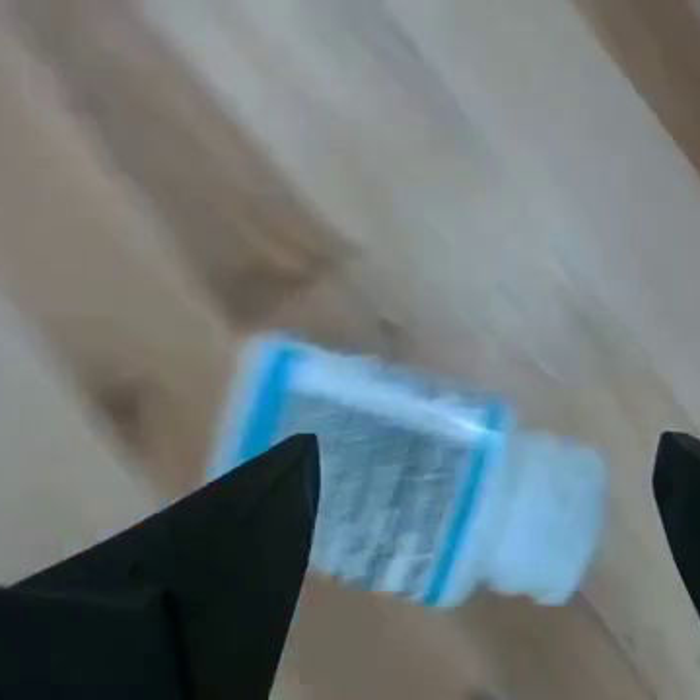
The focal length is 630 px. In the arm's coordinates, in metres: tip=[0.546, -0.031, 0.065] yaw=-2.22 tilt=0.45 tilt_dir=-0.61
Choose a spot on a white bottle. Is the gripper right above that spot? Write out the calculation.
White bottle: pixel (417, 448)
Where the gripper would land: (476, 443)
Offset right in the image ≈ -0.015 m
Offset up in the image ≈ 0.000 m
Image right, in the arm's axes = (cos(yaw), sin(yaw)) = (cos(-2.22), sin(-2.22)) = (-0.605, -0.797)
Image up, in the arm's axes = (-sin(yaw), cos(yaw)) = (0.797, -0.605)
Move = offset right · image right + offset up · image up = -0.015 · (-0.605, -0.797) + 0.000 · (0.797, -0.605) = (0.009, 0.012) m
Target = tip + move = (0.546, -0.031) + (0.009, 0.012) = (0.555, -0.019) m
Length of the move = √(0.009² + 0.012²) = 0.015 m
Lined up (within 0.02 m)? 0.015 < 0.02, so yes
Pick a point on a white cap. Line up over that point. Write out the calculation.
White cap: pixel (543, 553)
Where the gripper would land: (476, 443)
Offset right in the image ≈ 0.019 m
Offset up in the image ≈ -0.031 m
Image right, in the arm's axes = (cos(yaw), sin(yaw)) = (cos(-2.22), sin(-2.22)) = (-0.605, -0.797)
Image up, in the arm's axes = (-sin(yaw), cos(yaw)) = (0.797, -0.605)
Move = offset right · image right + offset up · image up = 0.019 · (-0.605, -0.797) + (-0.031) · (0.797, -0.605) = (-0.036, 0.004) m
Target = tip + move = (0.546, -0.031) + (-0.036, 0.004) = (0.510, -0.027) m
Length of the move = √((-0.036)² + 0.004²) = 0.036 m
Lined up already (within 0.02 m)? 0.036 ≥ 0.02, so no
